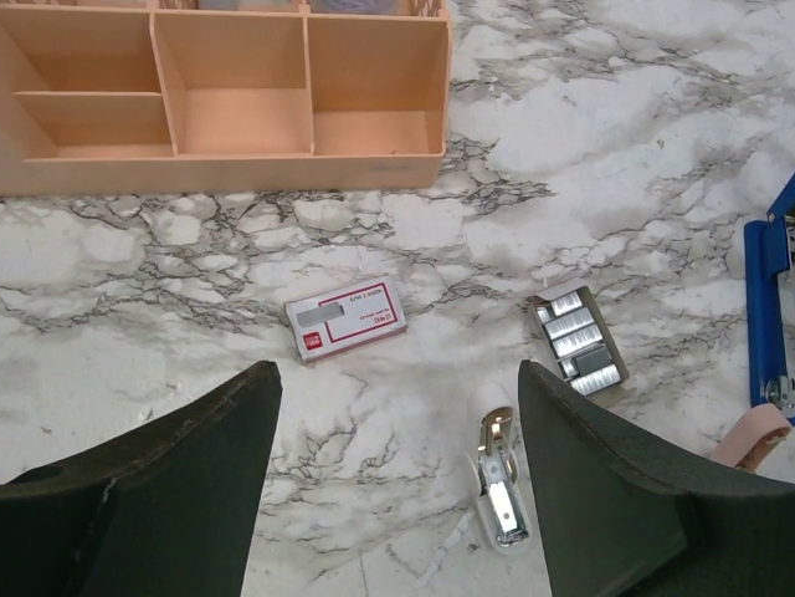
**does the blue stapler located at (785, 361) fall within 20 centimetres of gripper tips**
no

